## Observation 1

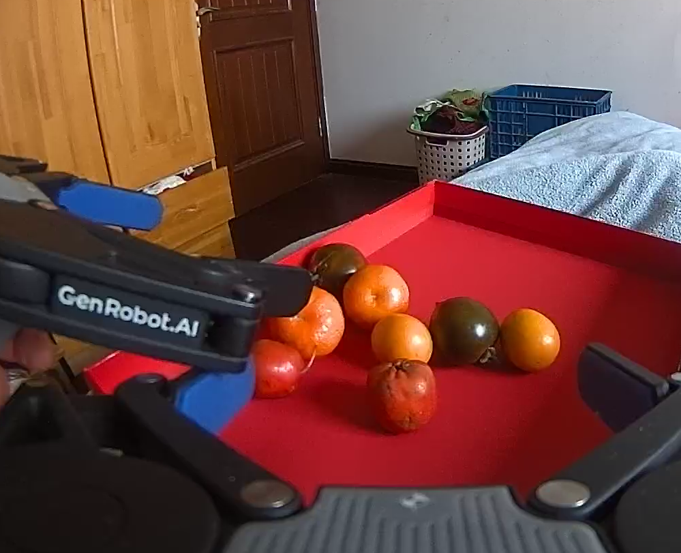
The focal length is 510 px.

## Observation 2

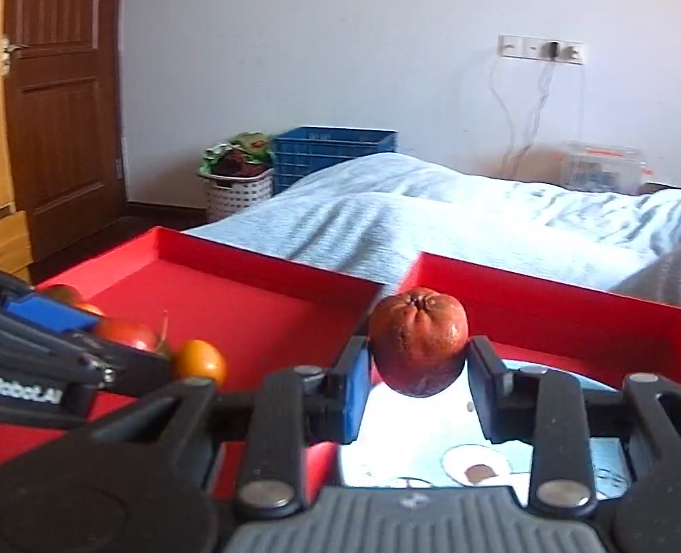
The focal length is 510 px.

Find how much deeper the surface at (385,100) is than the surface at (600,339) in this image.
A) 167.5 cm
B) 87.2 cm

A

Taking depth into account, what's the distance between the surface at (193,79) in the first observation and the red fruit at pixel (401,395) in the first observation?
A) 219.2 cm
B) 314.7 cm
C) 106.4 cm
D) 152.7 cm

D

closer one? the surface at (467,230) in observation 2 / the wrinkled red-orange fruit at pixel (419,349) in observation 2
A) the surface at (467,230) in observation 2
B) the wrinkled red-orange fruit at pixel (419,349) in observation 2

B

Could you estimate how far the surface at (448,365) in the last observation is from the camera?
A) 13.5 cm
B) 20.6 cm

A

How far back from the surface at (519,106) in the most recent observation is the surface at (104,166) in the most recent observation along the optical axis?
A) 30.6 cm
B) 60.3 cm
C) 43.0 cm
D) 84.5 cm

B

